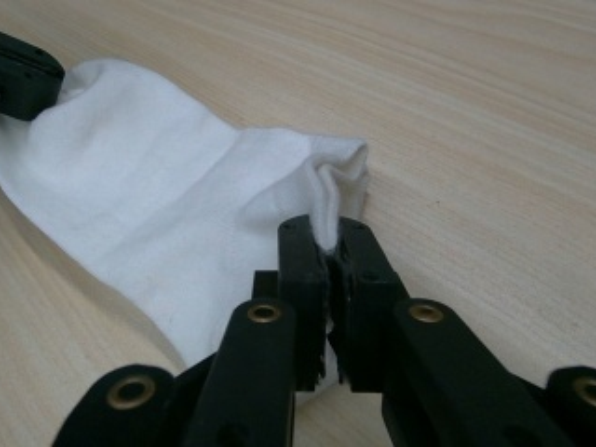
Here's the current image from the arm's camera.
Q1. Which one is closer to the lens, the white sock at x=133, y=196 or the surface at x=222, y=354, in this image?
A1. The surface at x=222, y=354.

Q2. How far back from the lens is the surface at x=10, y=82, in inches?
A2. 6 inches.

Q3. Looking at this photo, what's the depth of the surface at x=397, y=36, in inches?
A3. 7 inches.

